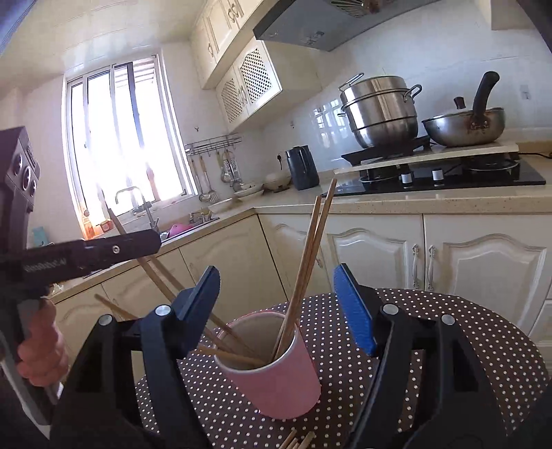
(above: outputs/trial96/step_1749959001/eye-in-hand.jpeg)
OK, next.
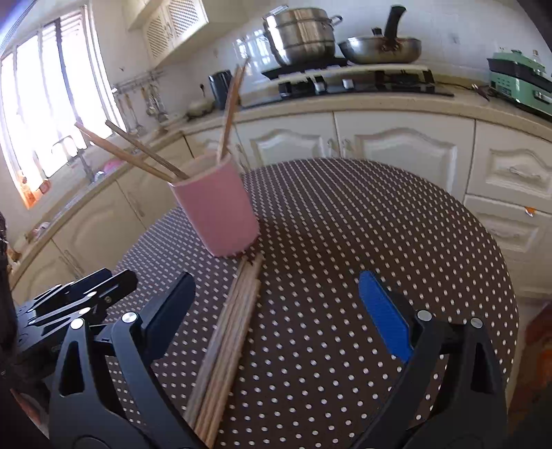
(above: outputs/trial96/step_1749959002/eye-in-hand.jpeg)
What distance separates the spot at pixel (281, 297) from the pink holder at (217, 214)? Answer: 0.112 m
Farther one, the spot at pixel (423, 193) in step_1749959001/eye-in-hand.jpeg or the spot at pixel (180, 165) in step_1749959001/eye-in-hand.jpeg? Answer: the spot at pixel (180, 165) in step_1749959001/eye-in-hand.jpeg
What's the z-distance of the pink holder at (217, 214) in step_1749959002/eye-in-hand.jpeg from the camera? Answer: 0.230 m
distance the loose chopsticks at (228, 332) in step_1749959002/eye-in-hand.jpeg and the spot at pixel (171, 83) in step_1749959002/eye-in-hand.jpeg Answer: 1.802 m
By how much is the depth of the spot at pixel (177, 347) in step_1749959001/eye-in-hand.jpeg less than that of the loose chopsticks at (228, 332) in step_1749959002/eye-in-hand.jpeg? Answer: 0.111 m
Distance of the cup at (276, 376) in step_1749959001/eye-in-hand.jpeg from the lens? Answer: 0.132 m
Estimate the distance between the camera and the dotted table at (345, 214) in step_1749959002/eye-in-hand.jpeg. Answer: 0.264 m
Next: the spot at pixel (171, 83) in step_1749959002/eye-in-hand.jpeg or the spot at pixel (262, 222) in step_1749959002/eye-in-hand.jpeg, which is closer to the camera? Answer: the spot at pixel (262, 222) in step_1749959002/eye-in-hand.jpeg
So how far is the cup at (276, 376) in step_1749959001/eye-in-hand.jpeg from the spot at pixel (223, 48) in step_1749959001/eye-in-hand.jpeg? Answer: 1.507 m
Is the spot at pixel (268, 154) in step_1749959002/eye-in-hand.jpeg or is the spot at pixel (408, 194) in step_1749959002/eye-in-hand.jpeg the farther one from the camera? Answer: the spot at pixel (268, 154) in step_1749959002/eye-in-hand.jpeg
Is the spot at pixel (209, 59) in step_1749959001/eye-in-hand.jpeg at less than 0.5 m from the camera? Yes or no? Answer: no
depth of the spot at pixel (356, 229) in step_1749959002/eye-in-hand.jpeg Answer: 0.238 m
